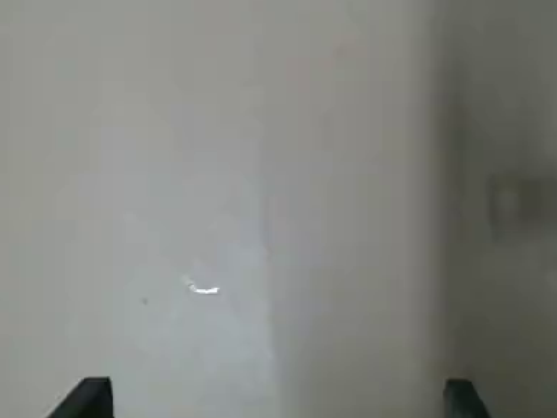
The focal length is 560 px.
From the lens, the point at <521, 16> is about 51.7 cm away.
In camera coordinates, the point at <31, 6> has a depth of 57.1 cm.
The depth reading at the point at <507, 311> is 55.8 cm.
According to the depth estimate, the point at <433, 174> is 54.8 cm from the camera.
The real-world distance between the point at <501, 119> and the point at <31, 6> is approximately 47.9 cm.
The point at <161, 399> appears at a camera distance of 61.7 cm.
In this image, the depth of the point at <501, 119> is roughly 53.2 cm.
